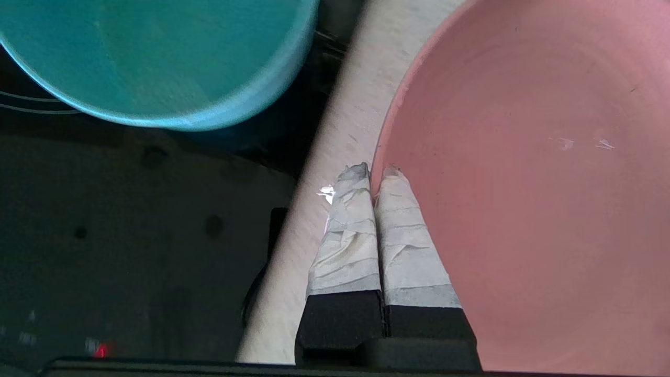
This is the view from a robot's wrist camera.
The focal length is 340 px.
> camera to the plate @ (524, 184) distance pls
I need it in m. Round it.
0.19 metres
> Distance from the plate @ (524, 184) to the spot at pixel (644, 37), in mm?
91 millimetres
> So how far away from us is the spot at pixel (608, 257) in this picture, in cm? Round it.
20 centimetres
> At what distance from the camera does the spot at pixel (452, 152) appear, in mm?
177 millimetres
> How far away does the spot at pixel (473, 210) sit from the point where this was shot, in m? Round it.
0.18 metres
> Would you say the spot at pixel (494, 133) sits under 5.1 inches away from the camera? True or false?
false
